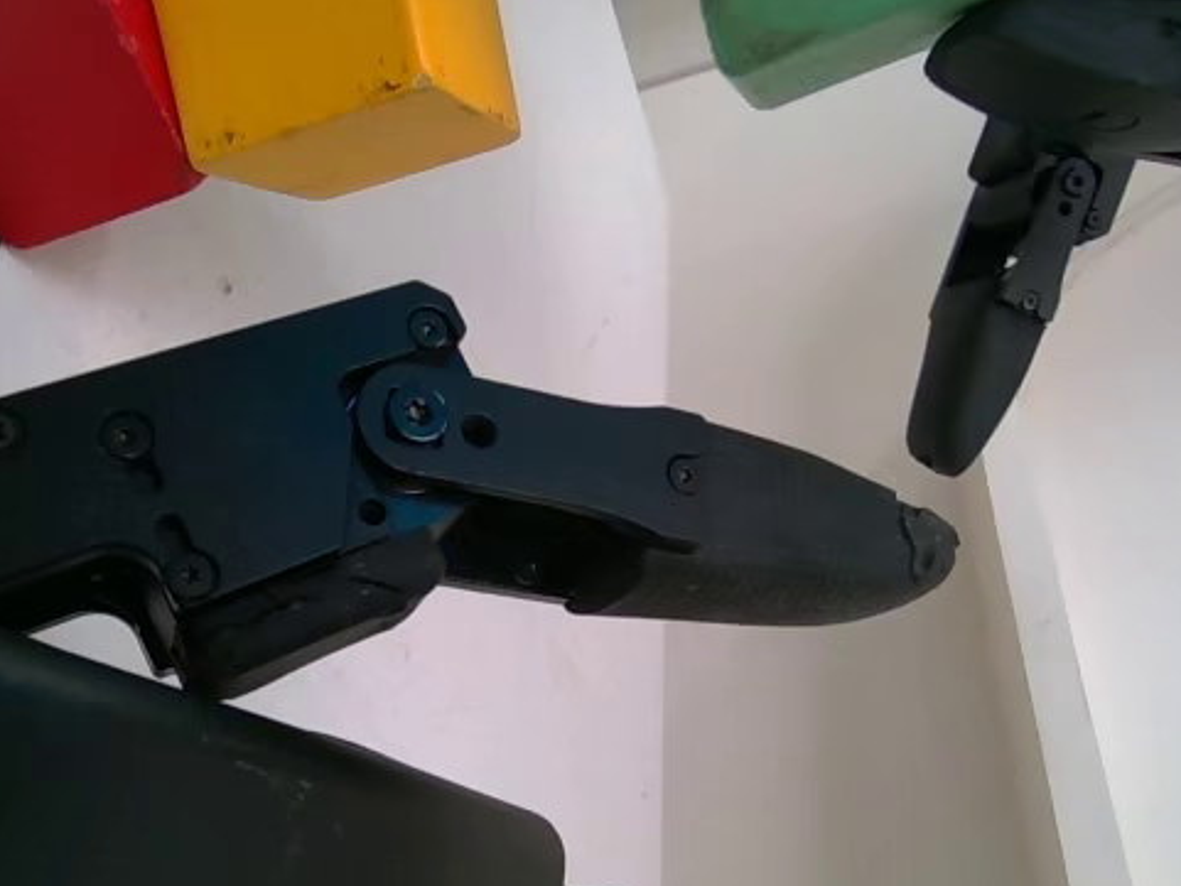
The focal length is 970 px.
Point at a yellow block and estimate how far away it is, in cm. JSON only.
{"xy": [313, 94], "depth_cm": 15.0}
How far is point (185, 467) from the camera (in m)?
0.079
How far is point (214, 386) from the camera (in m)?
0.082
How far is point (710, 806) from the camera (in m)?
0.674
